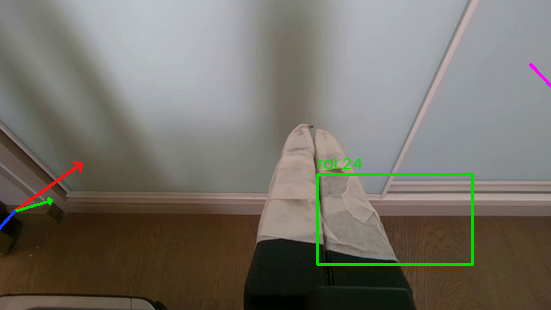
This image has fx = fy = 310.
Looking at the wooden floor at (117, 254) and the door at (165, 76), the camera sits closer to the door.
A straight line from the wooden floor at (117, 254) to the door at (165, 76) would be 52 cm long.
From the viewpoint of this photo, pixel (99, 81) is 51 cm away.
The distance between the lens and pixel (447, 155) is 65 cm.
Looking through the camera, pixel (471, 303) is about 69 cm away.
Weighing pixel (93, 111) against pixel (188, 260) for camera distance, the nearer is pixel (93, 111).
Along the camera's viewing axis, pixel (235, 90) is 52 cm out.
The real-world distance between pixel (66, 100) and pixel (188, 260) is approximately 45 cm.
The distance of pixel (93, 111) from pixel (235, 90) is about 27 cm.
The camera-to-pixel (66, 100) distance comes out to 54 cm.
